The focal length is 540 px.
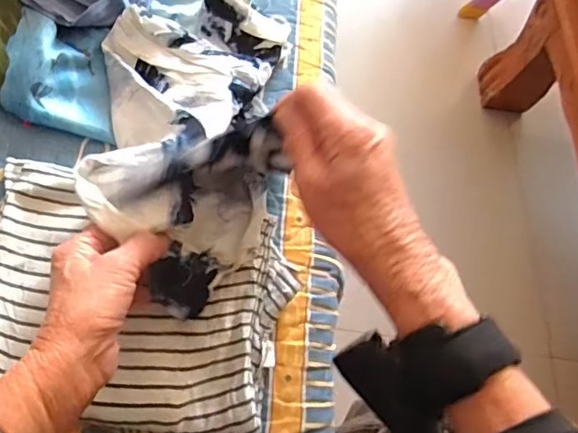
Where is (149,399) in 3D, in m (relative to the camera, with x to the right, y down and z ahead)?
(-0.105, 0.134, 0.408)

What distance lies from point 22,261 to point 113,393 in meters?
0.13

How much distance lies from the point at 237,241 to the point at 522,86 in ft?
2.46

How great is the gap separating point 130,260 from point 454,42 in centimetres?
97.7

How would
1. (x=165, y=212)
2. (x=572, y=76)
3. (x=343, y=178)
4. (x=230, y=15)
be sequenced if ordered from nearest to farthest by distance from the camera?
(x=343, y=178) < (x=165, y=212) < (x=230, y=15) < (x=572, y=76)

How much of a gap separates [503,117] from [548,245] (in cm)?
25.2

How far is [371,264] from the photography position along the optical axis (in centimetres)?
31.6

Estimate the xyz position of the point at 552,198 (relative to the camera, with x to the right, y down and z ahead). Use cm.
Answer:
(41.1, -3.8, 97.5)

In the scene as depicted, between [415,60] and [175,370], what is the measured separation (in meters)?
0.97

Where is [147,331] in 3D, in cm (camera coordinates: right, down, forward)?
(-10.9, 8.7, 41.3)

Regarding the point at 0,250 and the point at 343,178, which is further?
the point at 0,250

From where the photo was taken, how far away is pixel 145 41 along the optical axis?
49.8 cm

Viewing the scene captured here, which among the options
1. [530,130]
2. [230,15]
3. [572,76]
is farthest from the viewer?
[530,130]

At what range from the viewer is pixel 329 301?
0.50m

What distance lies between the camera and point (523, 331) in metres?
0.99

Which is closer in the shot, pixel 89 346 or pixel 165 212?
pixel 89 346

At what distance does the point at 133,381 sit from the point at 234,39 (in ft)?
1.06

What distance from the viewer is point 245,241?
0.44 meters

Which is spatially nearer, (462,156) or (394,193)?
(394,193)

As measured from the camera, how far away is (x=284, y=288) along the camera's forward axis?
0.46 meters

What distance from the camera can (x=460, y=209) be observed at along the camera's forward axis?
112.1cm

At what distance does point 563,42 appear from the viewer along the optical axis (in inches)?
33.17

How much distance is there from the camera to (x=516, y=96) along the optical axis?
1.02 metres
